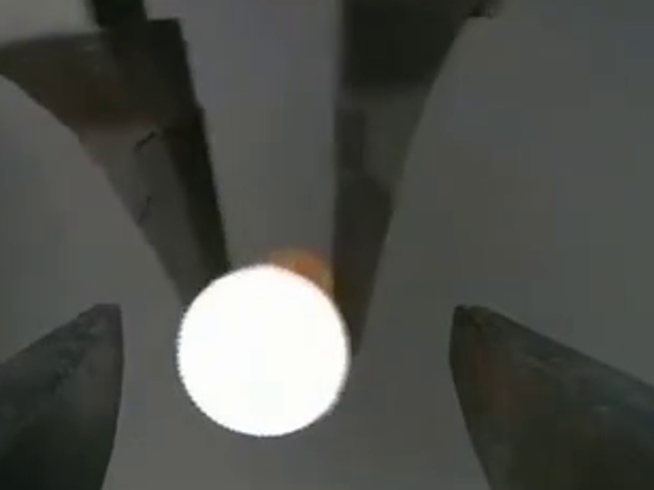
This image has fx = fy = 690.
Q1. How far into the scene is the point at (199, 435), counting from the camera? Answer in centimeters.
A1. Maybe 30.9 cm.

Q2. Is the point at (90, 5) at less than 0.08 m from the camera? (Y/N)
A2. N

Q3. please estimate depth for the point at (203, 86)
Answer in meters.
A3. I'd say 0.342 m.

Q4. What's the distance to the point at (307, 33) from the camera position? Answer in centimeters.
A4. Looks like 34.5 cm.

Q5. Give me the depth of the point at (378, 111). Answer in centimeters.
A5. I'd say 12.0 cm.

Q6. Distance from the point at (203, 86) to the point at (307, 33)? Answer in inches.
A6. It's about 2.3 in.

